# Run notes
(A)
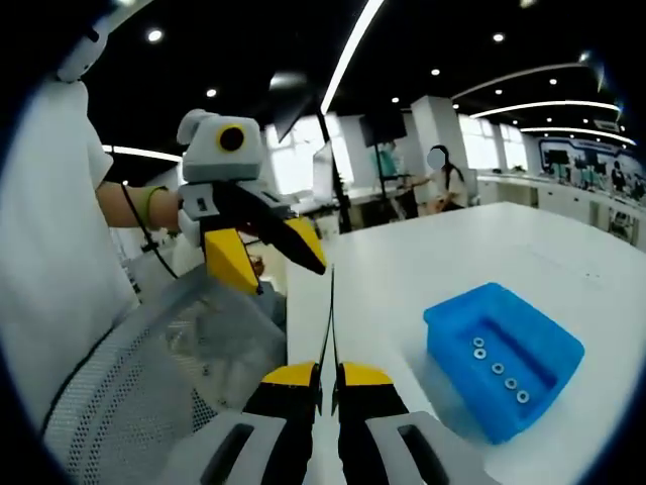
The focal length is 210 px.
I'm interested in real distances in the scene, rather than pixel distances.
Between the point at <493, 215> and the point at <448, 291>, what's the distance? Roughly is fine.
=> Measured in 3D, the distance from the point at <493, 215> to the point at <448, 291> is 0.6 metres.
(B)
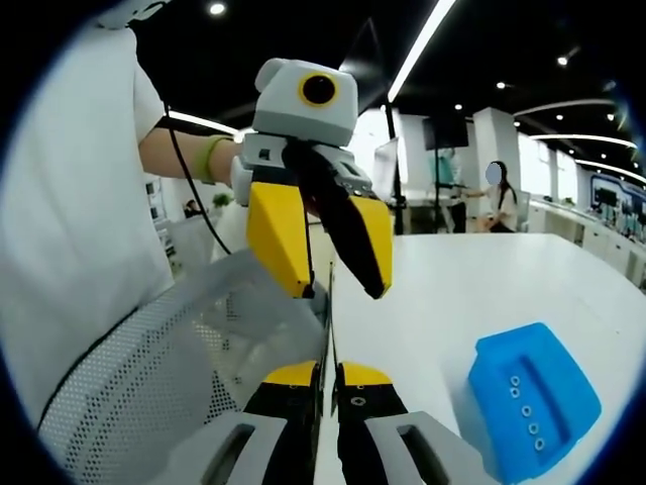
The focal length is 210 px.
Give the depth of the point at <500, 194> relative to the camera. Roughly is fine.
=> The image puts the point at <500, 194> at a depth of 1.5 metres.
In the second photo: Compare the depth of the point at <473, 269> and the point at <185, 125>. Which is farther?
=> Between the point at <473, 269> and the point at <185, 125>, the one lying at greater depth is the point at <185, 125>.
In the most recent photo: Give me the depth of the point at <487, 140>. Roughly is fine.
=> The camera depth at the point at <487, 140> is 2.5 metres.
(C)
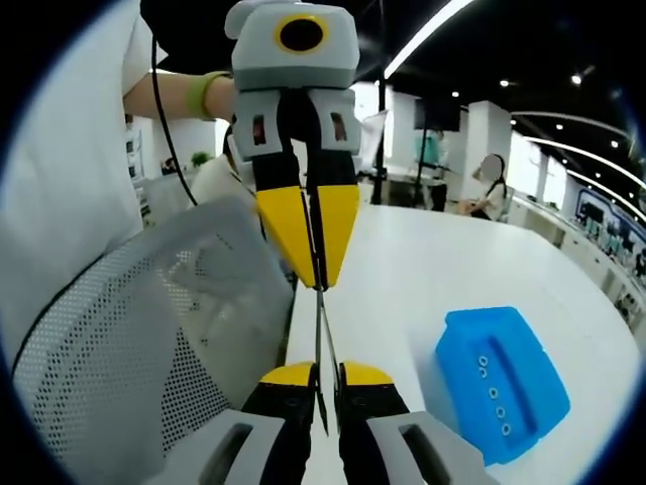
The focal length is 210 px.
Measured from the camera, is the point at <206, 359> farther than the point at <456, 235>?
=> No.
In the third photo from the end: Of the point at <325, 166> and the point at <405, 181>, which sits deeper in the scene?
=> Between the point at <325, 166> and the point at <405, 181>, the greater distance from the camera belongs to the point at <405, 181>.
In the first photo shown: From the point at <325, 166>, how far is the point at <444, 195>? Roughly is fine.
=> The actual distance between the point at <325, 166> and the point at <444, 195> is close to 1.7 metres.
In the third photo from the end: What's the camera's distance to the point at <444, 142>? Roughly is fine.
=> Along the camera's viewing axis, the point at <444, 142> is 3.0 metres out.
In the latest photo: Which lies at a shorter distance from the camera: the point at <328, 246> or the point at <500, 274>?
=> Between the point at <328, 246> and the point at <500, 274>, the lens is nearest to the point at <328, 246>.
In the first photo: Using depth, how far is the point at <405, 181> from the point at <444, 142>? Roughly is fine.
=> From the point at <405, 181> to the point at <444, 142> it is 2.2 metres.
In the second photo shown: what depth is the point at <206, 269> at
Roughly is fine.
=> Measured from the camera, the point at <206, 269> is 0.2 metres away.
